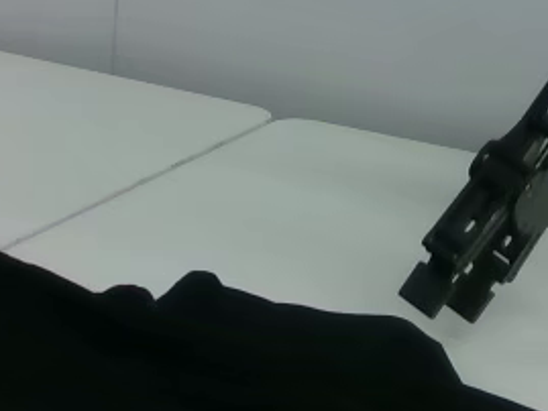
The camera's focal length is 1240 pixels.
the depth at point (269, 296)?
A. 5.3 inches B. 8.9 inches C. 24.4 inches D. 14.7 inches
C. 24.4 inches
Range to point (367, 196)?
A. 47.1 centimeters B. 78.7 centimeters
B. 78.7 centimeters
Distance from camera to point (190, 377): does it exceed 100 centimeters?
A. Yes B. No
B. No
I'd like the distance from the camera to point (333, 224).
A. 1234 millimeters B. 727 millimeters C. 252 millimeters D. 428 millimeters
B. 727 millimeters
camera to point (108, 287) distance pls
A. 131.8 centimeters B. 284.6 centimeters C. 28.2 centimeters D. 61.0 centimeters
D. 61.0 centimeters
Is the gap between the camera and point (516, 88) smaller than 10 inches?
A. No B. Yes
A. No
